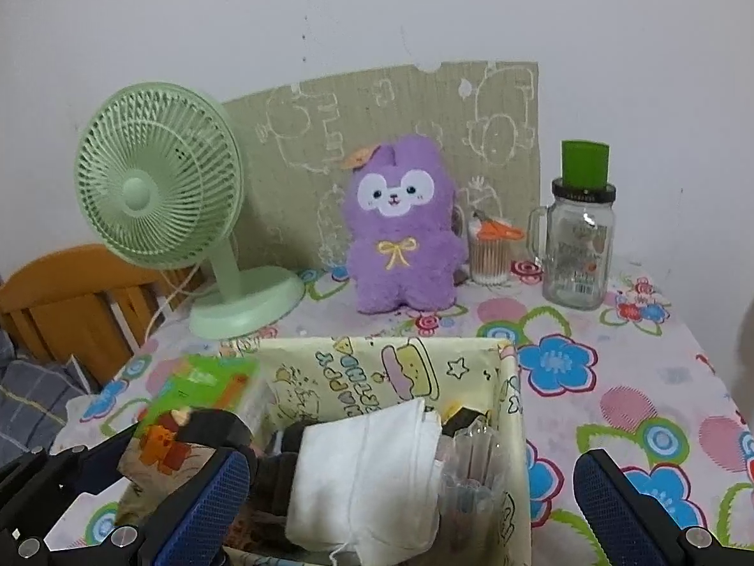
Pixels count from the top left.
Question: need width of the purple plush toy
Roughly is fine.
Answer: approximately 5in

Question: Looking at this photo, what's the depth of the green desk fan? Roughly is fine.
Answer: approximately 12in

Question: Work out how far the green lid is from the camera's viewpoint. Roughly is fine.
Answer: approximately 13in

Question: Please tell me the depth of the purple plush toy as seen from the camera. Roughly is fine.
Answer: approximately 17in

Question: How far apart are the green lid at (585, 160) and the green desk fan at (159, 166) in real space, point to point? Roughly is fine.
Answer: approximately 17in

